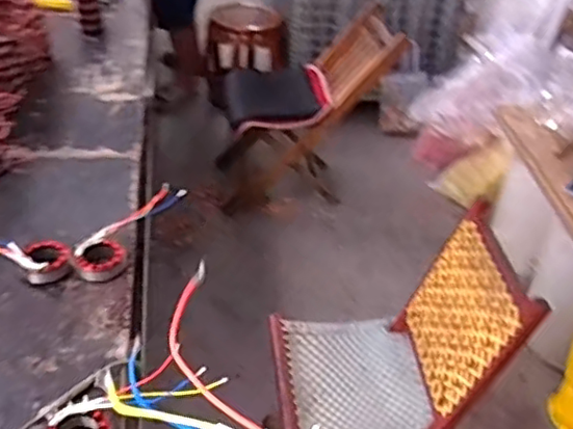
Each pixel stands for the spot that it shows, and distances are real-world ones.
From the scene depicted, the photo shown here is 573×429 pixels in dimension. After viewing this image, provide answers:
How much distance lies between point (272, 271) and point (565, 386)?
36.10 inches

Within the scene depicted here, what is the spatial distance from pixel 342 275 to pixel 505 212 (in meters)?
0.523

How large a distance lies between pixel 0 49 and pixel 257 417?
3.550 ft

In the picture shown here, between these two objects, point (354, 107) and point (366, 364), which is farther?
point (354, 107)

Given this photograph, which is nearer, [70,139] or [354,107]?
[70,139]

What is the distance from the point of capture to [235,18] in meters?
2.648

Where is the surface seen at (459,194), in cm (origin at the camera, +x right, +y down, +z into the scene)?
(60.2, -6.7, 224.1)

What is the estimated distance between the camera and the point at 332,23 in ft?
8.257

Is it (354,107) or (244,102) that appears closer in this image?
(244,102)

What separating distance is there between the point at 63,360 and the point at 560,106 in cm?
146.2

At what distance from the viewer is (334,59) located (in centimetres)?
238.7

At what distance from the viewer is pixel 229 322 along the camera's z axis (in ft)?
5.895

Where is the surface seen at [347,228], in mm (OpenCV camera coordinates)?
(207, 47, 2158)

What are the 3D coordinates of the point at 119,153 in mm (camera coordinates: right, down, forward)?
(-383, -139, 1482)

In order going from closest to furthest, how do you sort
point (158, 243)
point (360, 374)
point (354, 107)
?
point (360, 374), point (158, 243), point (354, 107)

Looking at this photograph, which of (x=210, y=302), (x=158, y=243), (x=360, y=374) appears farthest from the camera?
(x=158, y=243)

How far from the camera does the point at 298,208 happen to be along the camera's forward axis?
2221mm

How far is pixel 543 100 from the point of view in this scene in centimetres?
177.8

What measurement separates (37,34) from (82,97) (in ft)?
0.803

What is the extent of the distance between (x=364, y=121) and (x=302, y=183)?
54.3cm

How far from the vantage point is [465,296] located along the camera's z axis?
1108mm

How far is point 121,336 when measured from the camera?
3.429 feet

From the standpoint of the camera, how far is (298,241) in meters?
2.123
